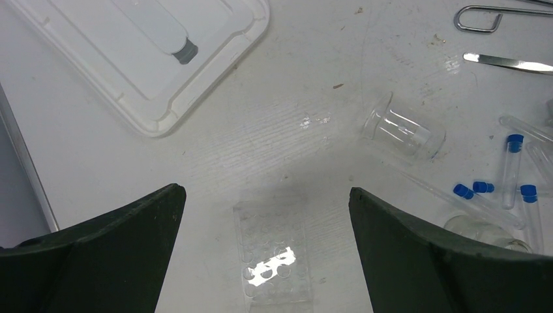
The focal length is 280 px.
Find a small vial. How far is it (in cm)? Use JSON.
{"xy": [513, 153], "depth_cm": 31.9}
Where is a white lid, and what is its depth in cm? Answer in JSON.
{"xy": [127, 40], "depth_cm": 34.6}
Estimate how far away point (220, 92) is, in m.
0.343
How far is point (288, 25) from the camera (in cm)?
33.7
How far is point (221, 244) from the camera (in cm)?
34.4
